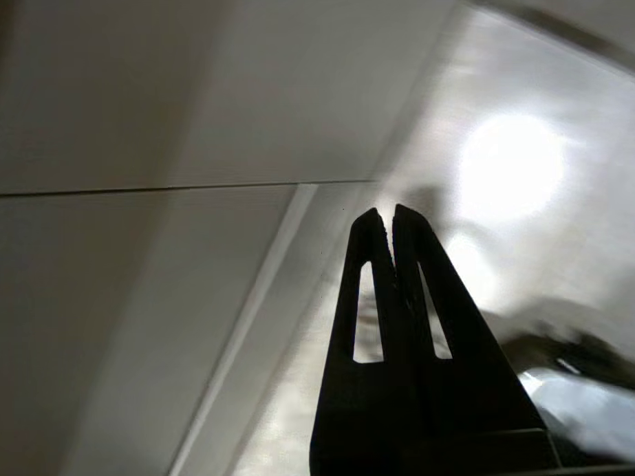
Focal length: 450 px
Input: What's the as-the-crow-flies distance from point (x=209, y=320) to point (x=633, y=167)? In centimeters, please. Answer in JSON.
Output: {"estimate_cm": 79.4}
Input: What's the as-the-crow-flies distance from point (x=146, y=361) to point (x=136, y=368)? In centimeters, please. Answer in JSON.
Output: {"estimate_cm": 1.0}
Input: What's the as-the-crow-flies distance from point (x=633, y=335) to point (x=580, y=418)? In centimeters, please. Answer in JSON.
Output: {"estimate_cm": 30.5}
Input: From this vantage point, how far off is point (x=560, y=258)? In centimeters, please. Answer in JSON.
Output: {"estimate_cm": 84.3}
Input: I need to know: is point (x=633, y=167) nearer the camera than point (x=136, y=368) is? Answer in JSON.
Output: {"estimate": false}
Input: Which is at a greater distance from the camera, point (x=146, y=361) or point (x=209, y=320)? Answer in JSON.
Output: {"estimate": "point (x=209, y=320)"}
